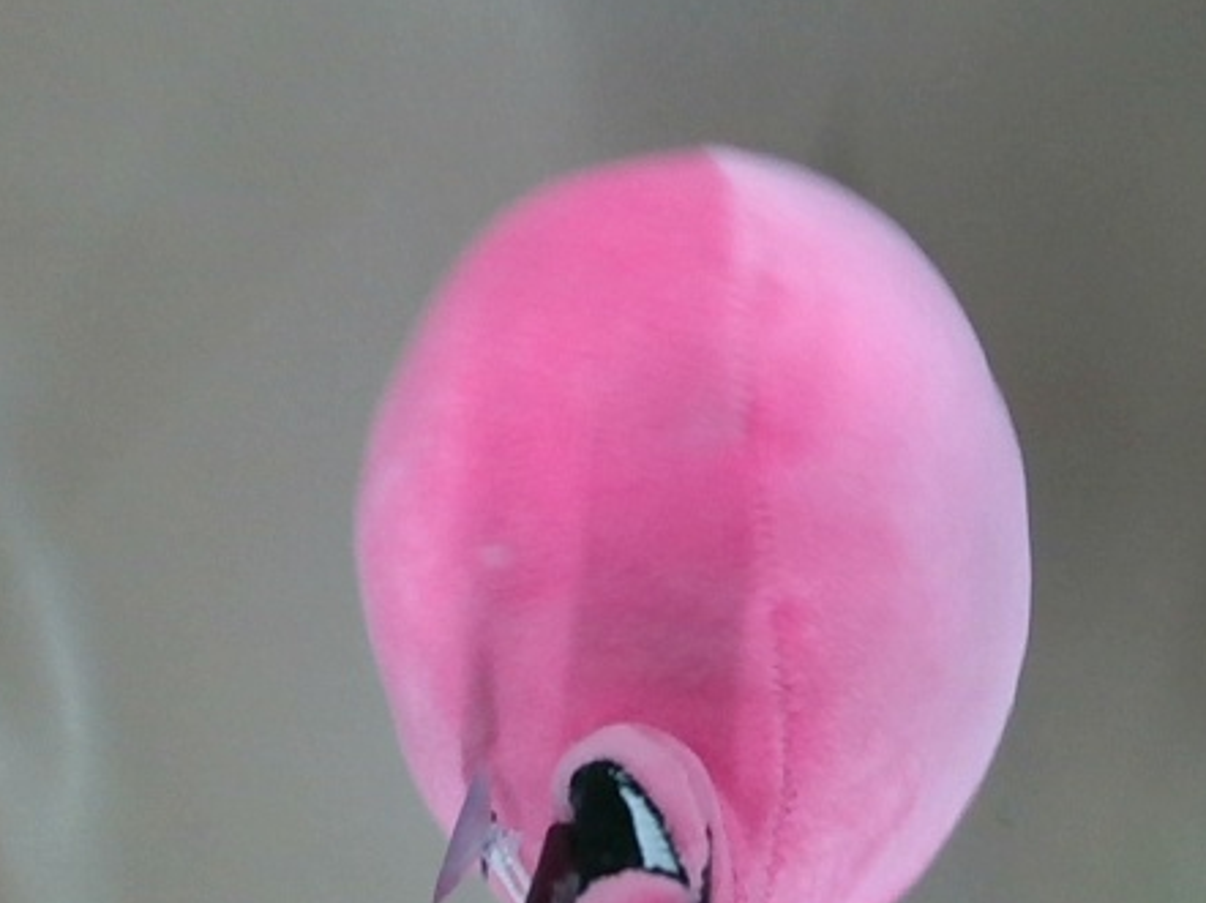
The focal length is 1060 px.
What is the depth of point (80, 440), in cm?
51.8
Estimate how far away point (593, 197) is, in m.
0.22
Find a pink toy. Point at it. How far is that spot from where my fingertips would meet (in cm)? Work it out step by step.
Where the fingertips would meet: pixel (627, 879), depth ≈ 16.4 cm
Pink toy: pixel (694, 533), depth ≈ 18.2 cm
Ahead = object depth − fingertip depth = 18.2 − 16.4 = 1.8 cm
Right of the fingertips ≈ 1.0 cm
Down from the fingertips ≈ -5.3 cm
Distance = √(ahead² + right² + down²) = √(1.8² + 1.0² + (-5.3)²) = 5.7 cm
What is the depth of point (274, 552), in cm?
55.3
